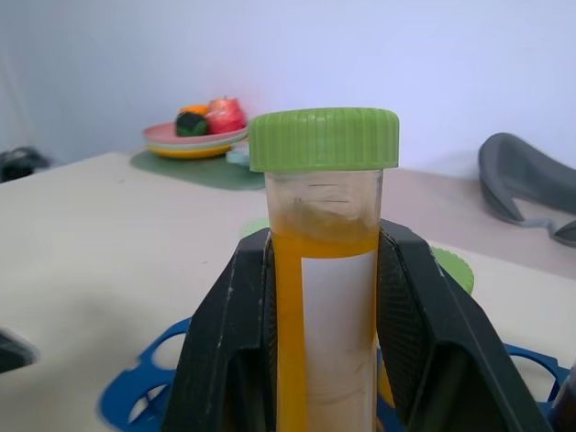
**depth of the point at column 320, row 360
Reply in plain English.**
About 83 mm from the camera.

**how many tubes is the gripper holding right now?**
Just one

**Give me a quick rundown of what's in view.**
A dark gripper is holding a clear tube with a green lid, a white label and orange-yellow contents above a pale table. Behind it are a blue rack-like holder, a stack of colorful plates with toy-like food on top, and a curved grey object on the right. The background is a plain pale wall.

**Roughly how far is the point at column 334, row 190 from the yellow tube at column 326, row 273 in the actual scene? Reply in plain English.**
Estimated: 18 mm.

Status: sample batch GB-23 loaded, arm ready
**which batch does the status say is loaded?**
The loaded batch is GB-23.

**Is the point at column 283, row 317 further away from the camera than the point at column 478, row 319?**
yes

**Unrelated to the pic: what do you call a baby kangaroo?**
A joey

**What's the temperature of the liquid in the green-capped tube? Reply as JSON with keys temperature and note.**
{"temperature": null, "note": "can't tell from a photo"}

